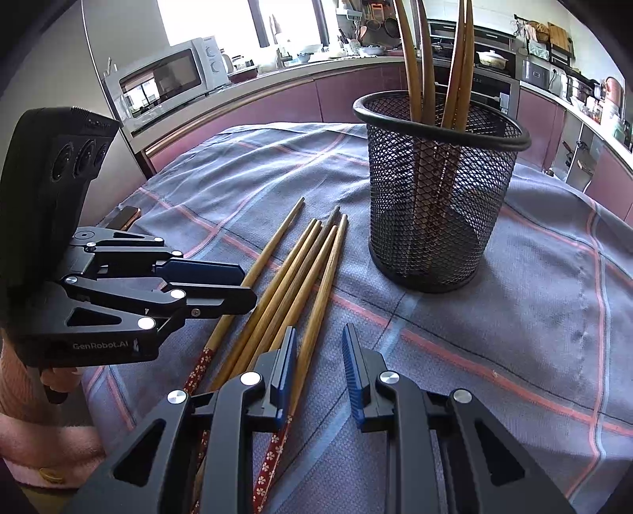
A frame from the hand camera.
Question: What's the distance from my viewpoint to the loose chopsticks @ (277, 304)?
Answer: roughly 5.7 inches

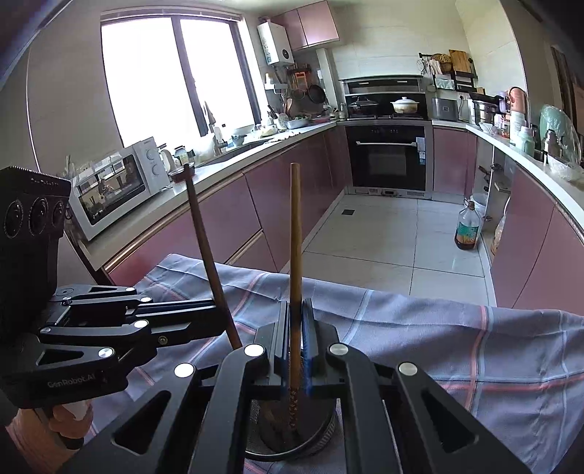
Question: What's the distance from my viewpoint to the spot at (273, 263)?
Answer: roughly 50.7 inches

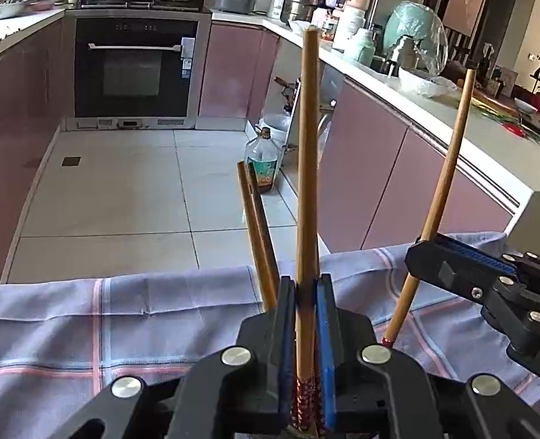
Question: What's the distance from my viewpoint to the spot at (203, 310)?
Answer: roughly 13.7 inches

